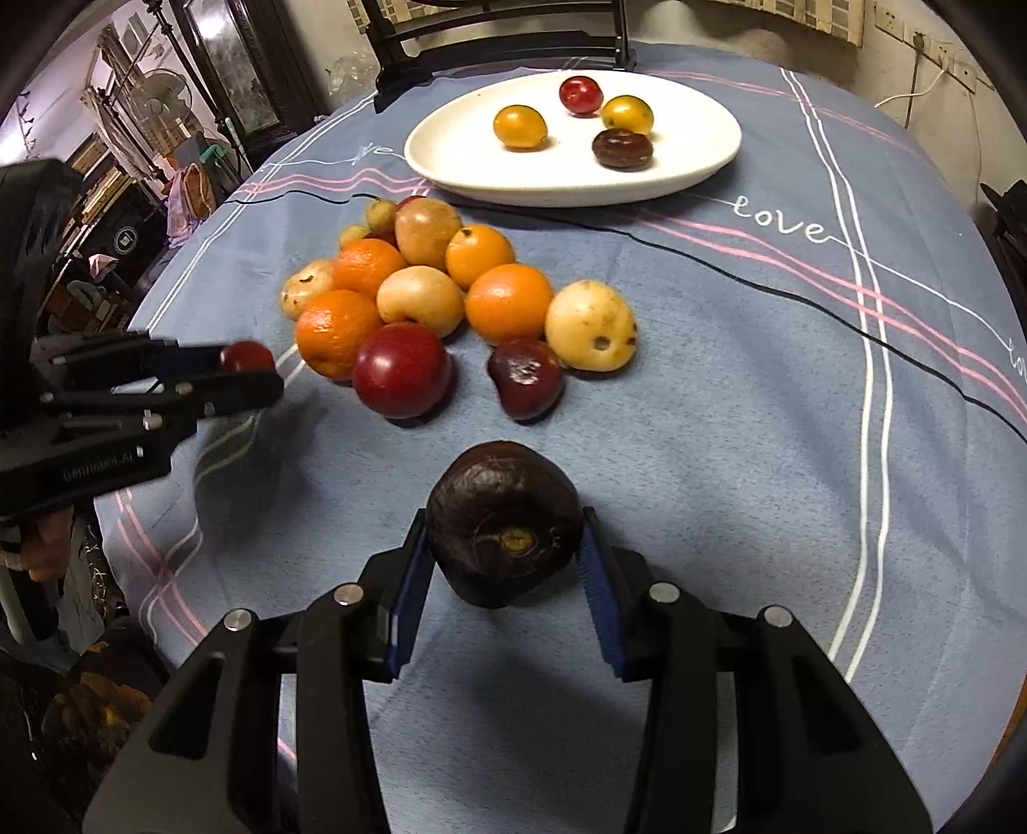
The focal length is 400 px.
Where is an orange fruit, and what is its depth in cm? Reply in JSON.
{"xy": [337, 323], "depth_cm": 16.9}
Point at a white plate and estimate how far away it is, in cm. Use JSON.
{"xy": [454, 149], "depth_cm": 27.2}
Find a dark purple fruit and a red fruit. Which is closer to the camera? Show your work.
Dark purple fruit: pixel (618, 149), depth ≈ 20.6 cm
Red fruit: pixel (404, 366), depth ≈ 15.7 cm
Comparison: 15.7 < 20.6
Closer: red fruit
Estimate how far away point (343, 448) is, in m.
0.18
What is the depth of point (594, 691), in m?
0.11
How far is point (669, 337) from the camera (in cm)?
16.4
